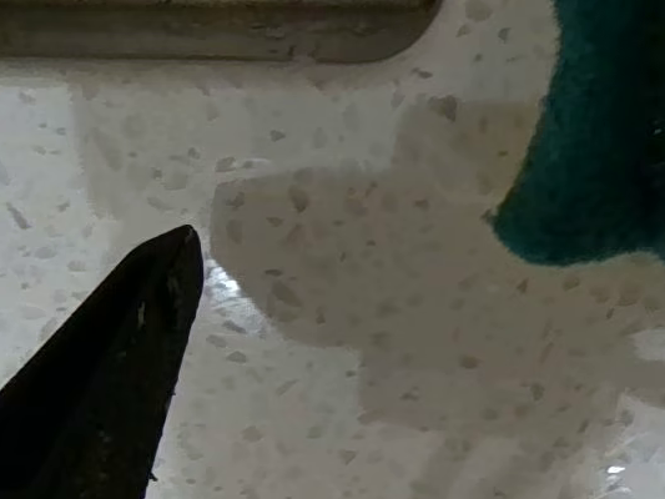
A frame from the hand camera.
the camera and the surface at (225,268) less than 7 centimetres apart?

No

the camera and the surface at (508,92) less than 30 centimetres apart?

Yes

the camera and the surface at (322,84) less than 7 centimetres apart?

No

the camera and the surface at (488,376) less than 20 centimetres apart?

Yes

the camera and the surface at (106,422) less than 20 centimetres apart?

Yes

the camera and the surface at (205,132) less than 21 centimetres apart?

Yes

